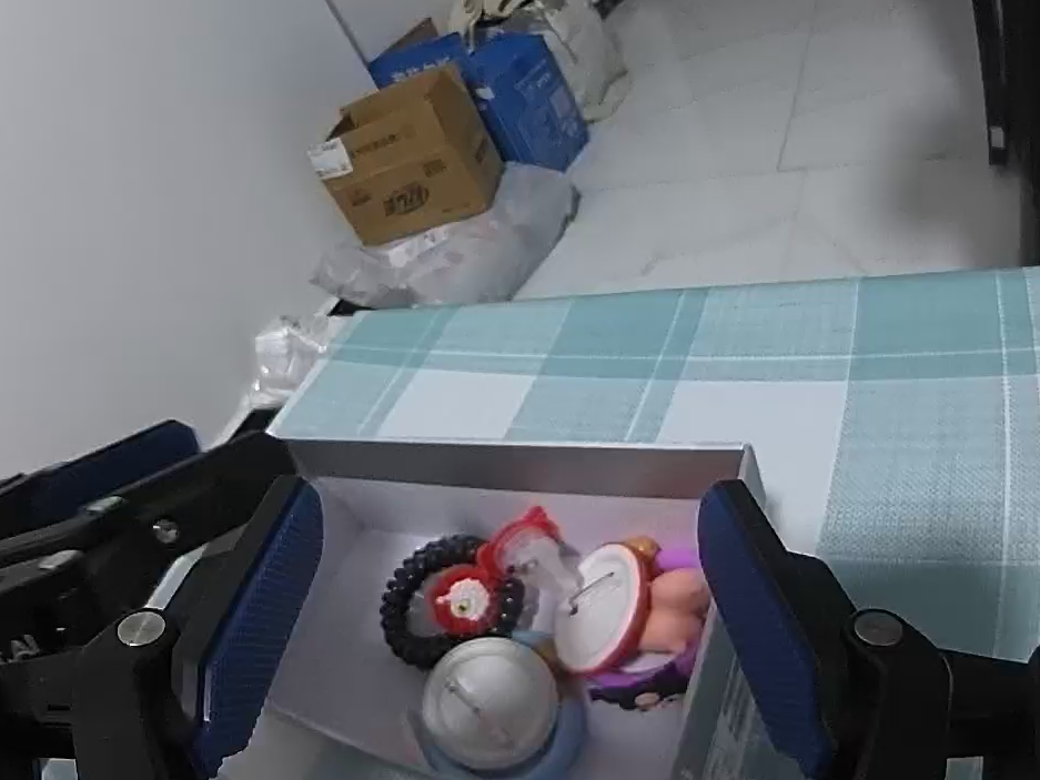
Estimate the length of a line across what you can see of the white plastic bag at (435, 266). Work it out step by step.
Real size: about 42.8 cm
Edges: (357, 303), (575, 200)
Size in the image = sqrt((575 - 357)^2 + (303 - 200)^2) = 241 px
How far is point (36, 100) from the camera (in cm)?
78.2
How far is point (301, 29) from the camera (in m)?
1.172
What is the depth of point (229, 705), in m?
0.065
